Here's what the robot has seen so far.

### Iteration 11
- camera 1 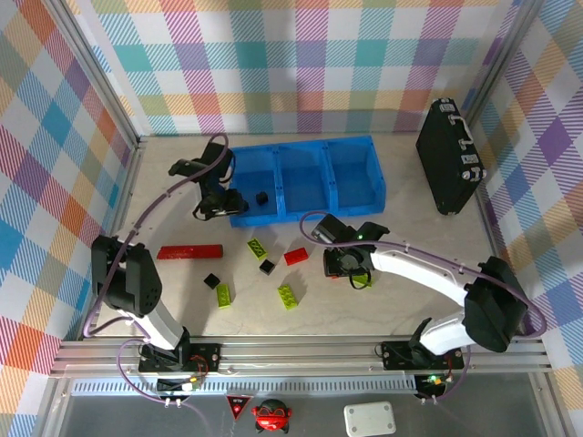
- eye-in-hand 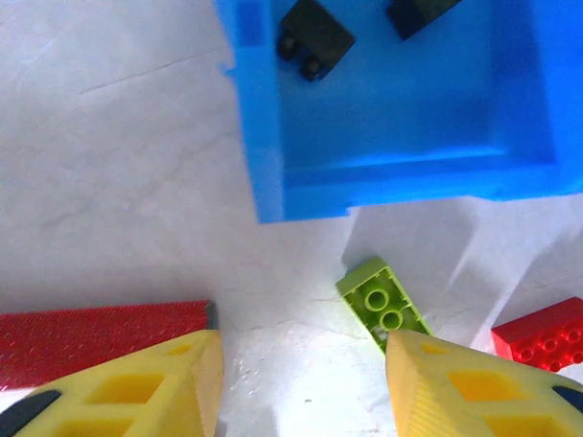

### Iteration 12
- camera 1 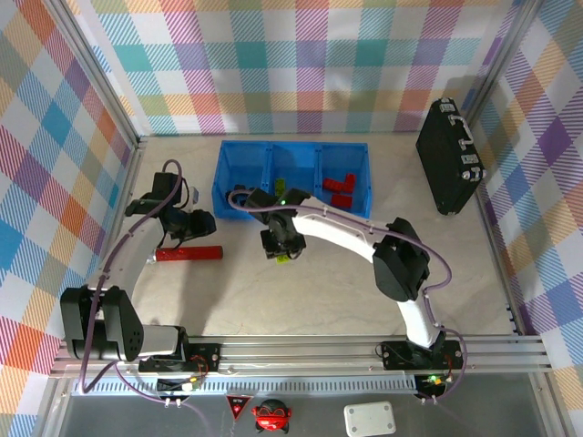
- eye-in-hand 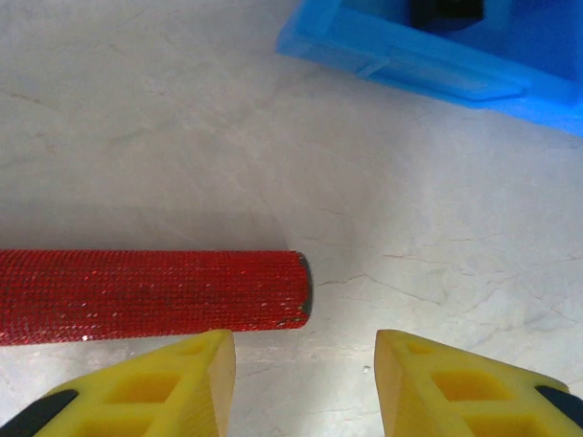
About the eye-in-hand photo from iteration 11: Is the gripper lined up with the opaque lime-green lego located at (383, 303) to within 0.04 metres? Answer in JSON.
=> {"result": false}
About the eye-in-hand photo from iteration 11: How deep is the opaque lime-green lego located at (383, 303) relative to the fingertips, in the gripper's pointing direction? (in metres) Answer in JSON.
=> {"result_m": 0.102}
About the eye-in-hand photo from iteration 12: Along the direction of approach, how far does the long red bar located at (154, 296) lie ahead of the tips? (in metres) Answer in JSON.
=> {"result_m": 0.056}
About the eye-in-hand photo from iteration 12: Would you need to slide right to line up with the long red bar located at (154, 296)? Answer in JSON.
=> {"result": false}
